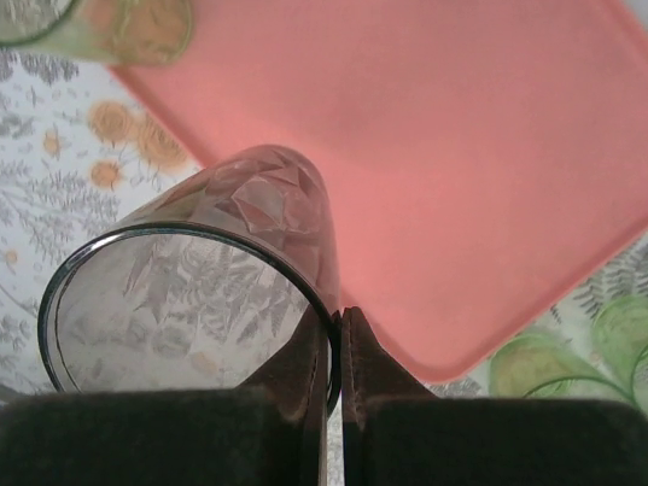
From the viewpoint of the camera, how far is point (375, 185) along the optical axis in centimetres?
33.9

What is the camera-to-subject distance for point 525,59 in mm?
311

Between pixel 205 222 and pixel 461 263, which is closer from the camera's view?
pixel 205 222

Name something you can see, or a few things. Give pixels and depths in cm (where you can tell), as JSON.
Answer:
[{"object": "salmon-pink tray", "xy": [498, 146], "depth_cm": 32.4}, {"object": "smoky grey glass", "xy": [191, 282]}]

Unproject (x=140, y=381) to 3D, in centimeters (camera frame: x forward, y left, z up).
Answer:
(15.9, 6.1, -4.6)

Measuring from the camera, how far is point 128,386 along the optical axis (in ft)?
0.510

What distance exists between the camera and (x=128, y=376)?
0.156 meters

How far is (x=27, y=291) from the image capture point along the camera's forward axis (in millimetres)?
390

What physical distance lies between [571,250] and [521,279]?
40 millimetres

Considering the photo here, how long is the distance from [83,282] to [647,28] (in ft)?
1.174

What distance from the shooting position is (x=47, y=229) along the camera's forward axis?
0.377m

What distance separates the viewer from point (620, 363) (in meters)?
0.284

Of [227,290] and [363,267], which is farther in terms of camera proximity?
[363,267]

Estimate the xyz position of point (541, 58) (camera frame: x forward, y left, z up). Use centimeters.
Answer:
(31.0, -14.4, 12.2)

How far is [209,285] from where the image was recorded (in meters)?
0.192

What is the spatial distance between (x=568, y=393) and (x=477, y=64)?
0.216 meters

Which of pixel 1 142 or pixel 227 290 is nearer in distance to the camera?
pixel 227 290

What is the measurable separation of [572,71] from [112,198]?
339 mm
